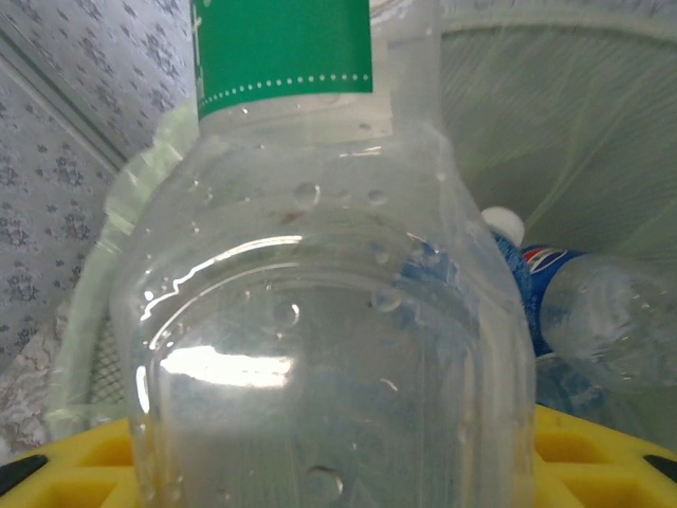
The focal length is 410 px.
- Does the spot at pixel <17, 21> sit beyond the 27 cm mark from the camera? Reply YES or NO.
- YES
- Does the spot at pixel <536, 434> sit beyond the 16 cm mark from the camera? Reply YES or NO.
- NO
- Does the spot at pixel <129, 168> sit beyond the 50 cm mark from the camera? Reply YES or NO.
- NO
